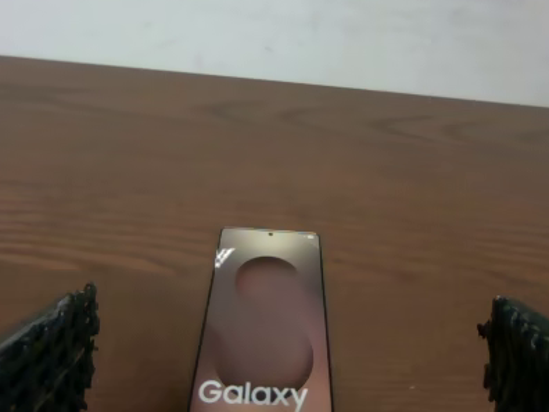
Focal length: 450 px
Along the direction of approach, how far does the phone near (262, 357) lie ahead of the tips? 111 millimeters
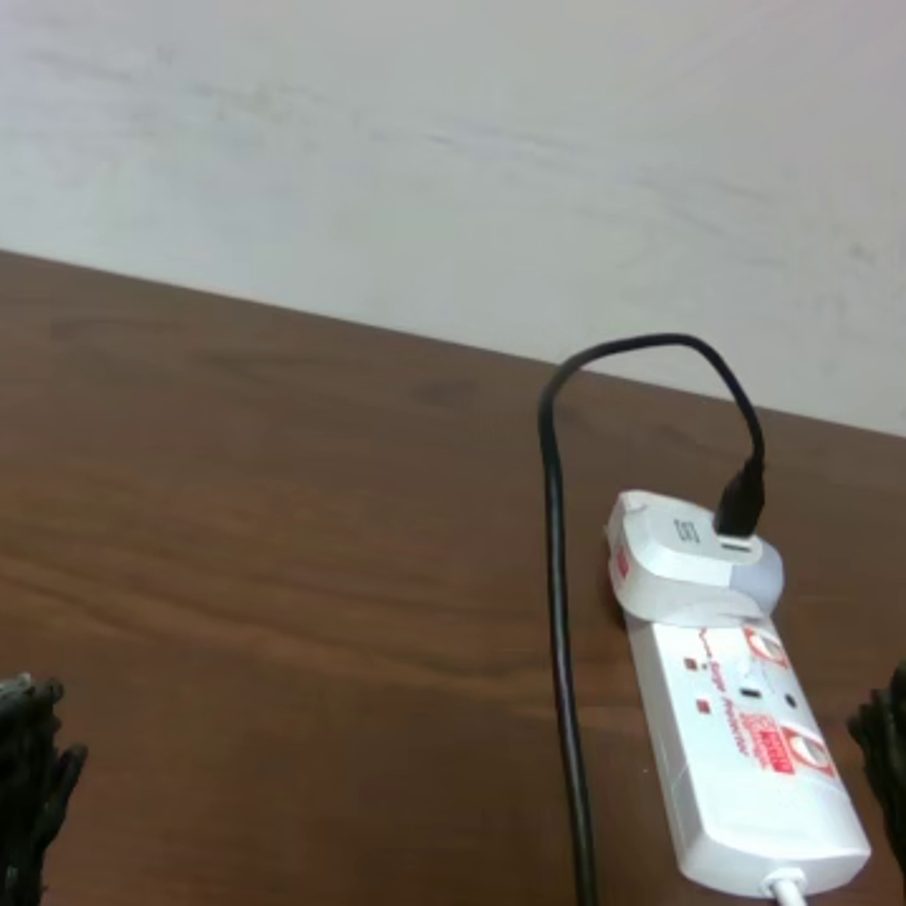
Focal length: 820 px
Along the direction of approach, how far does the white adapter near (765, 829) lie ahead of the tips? 119 millimeters
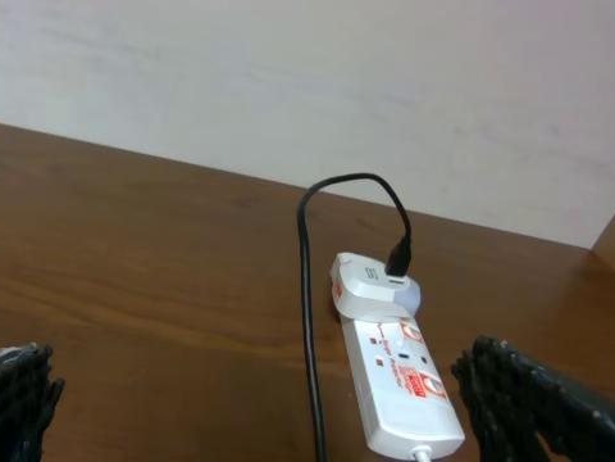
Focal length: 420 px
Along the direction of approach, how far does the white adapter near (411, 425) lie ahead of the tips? 118 millimeters
